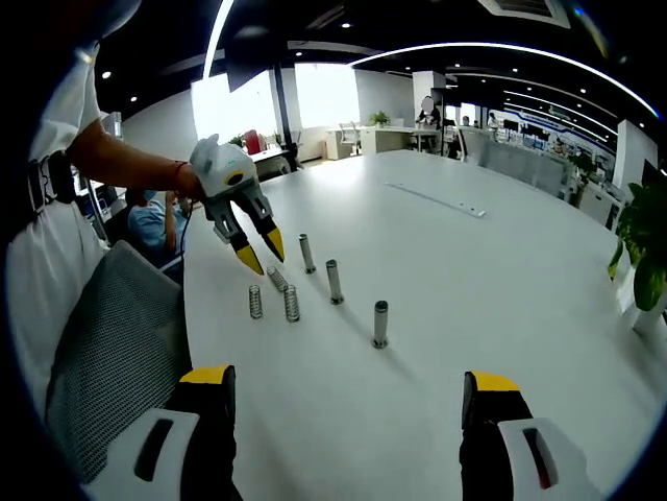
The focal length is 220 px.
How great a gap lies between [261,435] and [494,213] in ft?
1.954

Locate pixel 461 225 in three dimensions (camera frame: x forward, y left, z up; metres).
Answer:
(0.393, -0.237, 0.082)

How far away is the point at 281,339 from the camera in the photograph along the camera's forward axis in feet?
0.757

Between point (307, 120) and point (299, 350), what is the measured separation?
492.5 centimetres

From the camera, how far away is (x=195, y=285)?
0.321 meters

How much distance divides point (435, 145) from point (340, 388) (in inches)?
190.42

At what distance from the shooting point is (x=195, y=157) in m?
0.197

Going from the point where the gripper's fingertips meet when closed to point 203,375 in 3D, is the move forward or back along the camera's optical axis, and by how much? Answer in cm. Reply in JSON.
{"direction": "back", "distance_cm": 5.4}

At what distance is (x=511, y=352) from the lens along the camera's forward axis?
0.178 meters

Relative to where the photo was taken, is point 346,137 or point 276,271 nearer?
point 276,271

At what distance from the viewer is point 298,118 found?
3785 mm

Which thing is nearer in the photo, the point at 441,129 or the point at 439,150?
the point at 441,129

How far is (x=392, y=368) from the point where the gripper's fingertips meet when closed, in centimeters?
8.8

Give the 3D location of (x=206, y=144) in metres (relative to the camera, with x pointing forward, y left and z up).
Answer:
(0.201, 0.165, 0.149)

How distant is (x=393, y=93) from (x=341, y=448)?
254.31 inches

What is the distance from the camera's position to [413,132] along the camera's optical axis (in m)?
3.148

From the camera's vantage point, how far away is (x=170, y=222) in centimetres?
76.4

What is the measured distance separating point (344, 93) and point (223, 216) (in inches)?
209.38

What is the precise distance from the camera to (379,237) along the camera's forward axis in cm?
37.8

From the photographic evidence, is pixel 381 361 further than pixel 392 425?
Yes

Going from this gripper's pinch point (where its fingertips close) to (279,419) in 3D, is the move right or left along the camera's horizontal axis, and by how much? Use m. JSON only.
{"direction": "left", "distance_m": 0.060}

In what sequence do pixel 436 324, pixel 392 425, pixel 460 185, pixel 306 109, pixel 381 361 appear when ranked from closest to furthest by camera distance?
pixel 392 425 → pixel 381 361 → pixel 436 324 → pixel 460 185 → pixel 306 109

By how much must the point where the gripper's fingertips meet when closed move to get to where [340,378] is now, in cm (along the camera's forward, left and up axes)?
(6.5, 0.6, -4.3)

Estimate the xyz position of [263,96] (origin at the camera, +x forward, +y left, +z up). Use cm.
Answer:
(307.5, 151.0, 323.6)

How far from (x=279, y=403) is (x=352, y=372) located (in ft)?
0.251

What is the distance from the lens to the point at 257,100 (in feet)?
10.081

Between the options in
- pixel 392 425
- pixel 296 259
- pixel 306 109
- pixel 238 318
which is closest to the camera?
pixel 392 425
